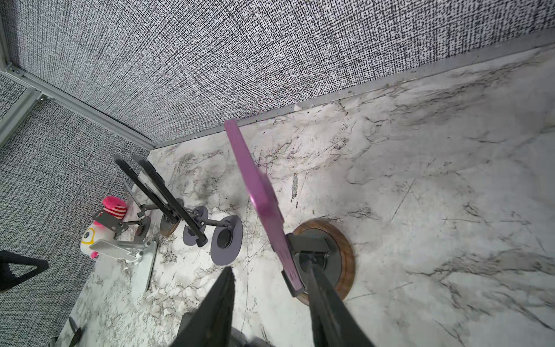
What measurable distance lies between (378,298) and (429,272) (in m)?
0.05

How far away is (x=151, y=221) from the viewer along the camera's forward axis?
58.3 centimetres

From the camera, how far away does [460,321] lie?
15.8 cm

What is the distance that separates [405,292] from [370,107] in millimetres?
222

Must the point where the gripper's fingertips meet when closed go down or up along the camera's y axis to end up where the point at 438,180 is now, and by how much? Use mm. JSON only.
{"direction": "up", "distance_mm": 37}

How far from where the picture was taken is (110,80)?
1.892ft

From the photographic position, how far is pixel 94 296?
0.61 metres

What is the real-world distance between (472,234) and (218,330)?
227mm

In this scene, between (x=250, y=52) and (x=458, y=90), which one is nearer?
(x=458, y=90)

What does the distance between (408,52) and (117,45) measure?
0.58 metres

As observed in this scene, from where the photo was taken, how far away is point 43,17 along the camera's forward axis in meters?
0.42

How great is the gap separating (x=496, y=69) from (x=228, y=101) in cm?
46.1

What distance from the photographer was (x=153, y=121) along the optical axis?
2.426 feet

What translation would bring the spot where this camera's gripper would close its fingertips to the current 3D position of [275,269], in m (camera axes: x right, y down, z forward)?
(0.010, 0.087, 0.180)

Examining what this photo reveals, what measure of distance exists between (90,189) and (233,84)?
30.16 inches

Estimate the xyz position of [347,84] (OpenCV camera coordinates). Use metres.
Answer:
(0.141, -0.140, 0.350)

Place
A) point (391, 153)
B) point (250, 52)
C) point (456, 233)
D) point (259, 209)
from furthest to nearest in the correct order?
point (250, 52), point (391, 153), point (456, 233), point (259, 209)

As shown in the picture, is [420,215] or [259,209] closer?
[259,209]

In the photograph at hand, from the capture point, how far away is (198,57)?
410 millimetres

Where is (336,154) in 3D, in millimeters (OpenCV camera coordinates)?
(101, -17, 293)

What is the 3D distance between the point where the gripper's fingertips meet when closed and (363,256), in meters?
0.17

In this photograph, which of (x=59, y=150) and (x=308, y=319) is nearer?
(x=308, y=319)

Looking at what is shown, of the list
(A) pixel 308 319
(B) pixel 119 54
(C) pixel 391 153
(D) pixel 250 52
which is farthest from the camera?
(B) pixel 119 54

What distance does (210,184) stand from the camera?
0.47m

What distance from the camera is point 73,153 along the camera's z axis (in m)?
0.75

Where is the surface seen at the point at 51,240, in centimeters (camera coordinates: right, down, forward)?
(-78.2, 25.0, 69.6)

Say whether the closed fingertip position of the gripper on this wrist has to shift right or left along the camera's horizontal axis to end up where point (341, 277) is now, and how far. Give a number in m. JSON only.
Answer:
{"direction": "right", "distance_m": 0.081}
